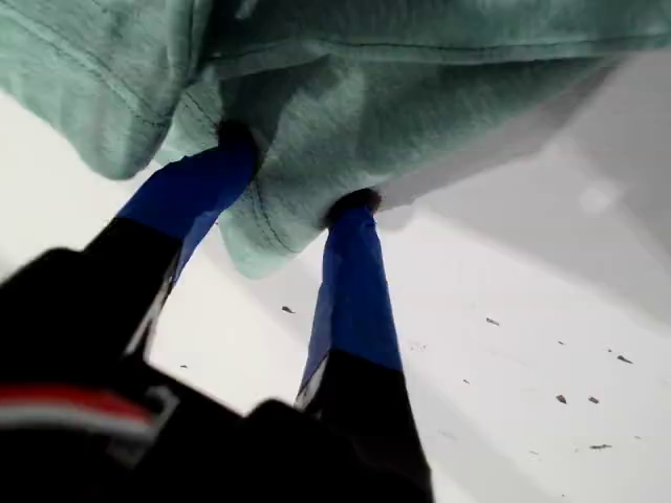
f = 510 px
As far as I can tell, the spot at (x=579, y=104) is 103mm from the camera.
The depth at the spot at (x=591, y=416) is 164mm.
The distance between the camera and the spot at (x=464, y=385) comes out to 176mm.
As far as I can tell, the spot at (x=622, y=311) is 132mm from the camera.
